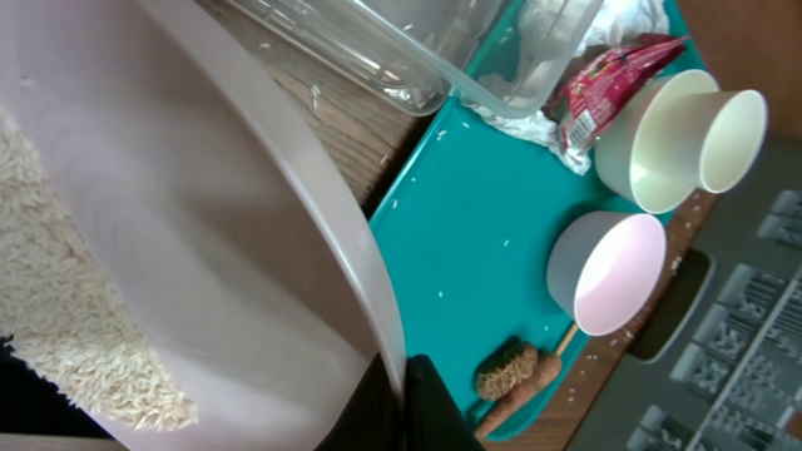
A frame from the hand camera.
**how wide the white bowl located at (x=614, y=292) is?**
around 0.113 meters

